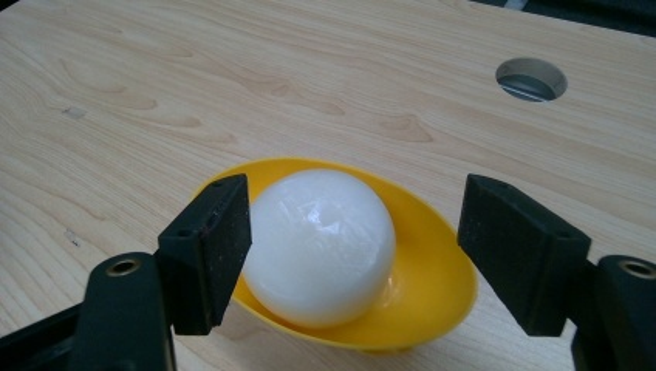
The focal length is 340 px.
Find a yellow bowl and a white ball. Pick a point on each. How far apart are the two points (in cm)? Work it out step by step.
Yellow bowl: at (424, 303), depth ≈ 14.1 cm
White ball: at (317, 266), depth ≈ 12.5 cm
Gap in the image plane ≈ 4.8 cm
Depth gap = 14.1 - 12.5 = 1.6 cm
Straight-line distance = √(gap in the image plane² + depth gap²) = √(4.8² + 1.6²) = 5.1 cm
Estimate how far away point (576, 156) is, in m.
0.217
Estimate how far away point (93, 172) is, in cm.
24.5
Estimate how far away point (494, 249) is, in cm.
8.7
